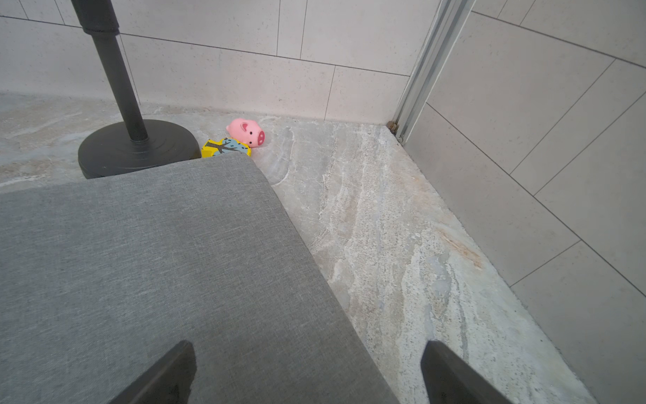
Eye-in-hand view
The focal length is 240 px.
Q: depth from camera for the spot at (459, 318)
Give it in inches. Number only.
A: 8.8
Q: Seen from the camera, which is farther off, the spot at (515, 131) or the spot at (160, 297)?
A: spot at (515, 131)
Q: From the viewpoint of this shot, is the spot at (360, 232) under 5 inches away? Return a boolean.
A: False
